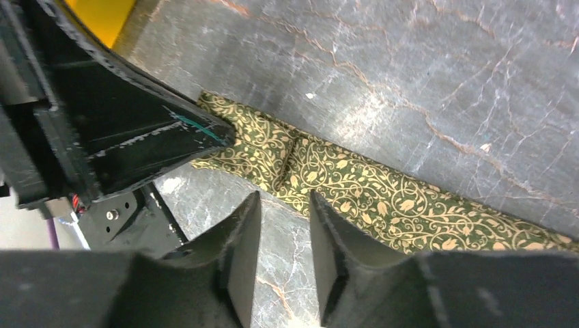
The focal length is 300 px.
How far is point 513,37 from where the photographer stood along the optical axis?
147 mm

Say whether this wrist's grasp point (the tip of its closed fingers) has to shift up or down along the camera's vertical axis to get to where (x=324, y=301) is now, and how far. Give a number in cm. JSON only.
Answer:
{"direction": "down", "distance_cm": 3.0}

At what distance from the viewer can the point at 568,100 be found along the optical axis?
139 mm

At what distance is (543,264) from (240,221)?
0.275ft

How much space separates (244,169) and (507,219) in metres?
0.145

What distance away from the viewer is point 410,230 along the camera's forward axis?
6.38 inches

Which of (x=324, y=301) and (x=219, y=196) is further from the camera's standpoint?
(x=219, y=196)

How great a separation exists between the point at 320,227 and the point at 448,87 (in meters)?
0.114

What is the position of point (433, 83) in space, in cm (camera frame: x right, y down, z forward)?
(8.1, -4.6, 16.5)

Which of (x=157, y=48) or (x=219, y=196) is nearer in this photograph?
(x=219, y=196)

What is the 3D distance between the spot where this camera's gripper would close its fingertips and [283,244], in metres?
0.075

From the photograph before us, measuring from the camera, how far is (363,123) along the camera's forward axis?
0.183 meters

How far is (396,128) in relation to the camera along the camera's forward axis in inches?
6.87

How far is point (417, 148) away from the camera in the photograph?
17.0 cm

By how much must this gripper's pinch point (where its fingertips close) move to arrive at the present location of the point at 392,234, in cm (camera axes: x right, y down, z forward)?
(6.1, 2.2, 1.8)

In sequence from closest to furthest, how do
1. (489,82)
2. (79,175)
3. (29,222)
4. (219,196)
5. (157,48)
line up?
(79,175)
(489,82)
(219,196)
(157,48)
(29,222)

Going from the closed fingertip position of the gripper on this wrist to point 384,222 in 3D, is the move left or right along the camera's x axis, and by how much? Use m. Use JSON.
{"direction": "right", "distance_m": 0.057}

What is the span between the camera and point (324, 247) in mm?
98

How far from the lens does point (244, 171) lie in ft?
0.618

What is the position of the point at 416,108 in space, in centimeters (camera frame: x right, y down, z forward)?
(7.4, -3.2, 16.9)

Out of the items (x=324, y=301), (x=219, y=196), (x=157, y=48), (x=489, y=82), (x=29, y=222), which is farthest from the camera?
(x=29, y=222)

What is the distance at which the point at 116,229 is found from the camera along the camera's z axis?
11.22 inches

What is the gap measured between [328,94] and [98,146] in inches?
5.22

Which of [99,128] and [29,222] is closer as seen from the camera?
[99,128]

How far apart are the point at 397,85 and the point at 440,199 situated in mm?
69

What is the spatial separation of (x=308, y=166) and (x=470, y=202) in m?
0.091

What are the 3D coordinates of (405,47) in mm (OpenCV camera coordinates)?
(68, -68, 170)
